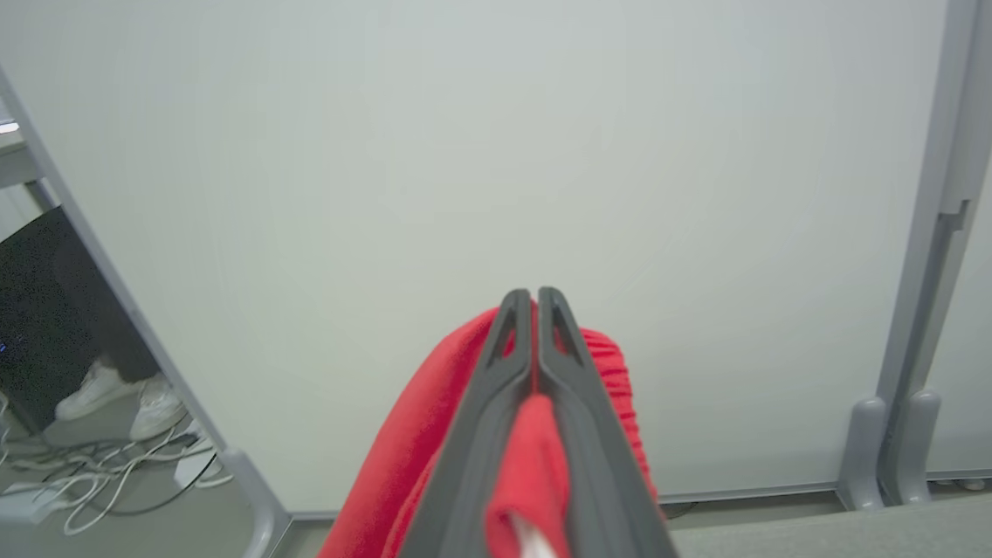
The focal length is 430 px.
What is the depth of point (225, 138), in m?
0.455
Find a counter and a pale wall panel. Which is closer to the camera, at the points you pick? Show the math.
Counter: pixel (904, 532), depth ≈ 29.9 cm
Pale wall panel: pixel (510, 147), depth ≈ 44.0 cm
Compare the depths: 29.9 < 44.0
Closer: counter
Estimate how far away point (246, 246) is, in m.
0.511
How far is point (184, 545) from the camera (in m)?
0.814
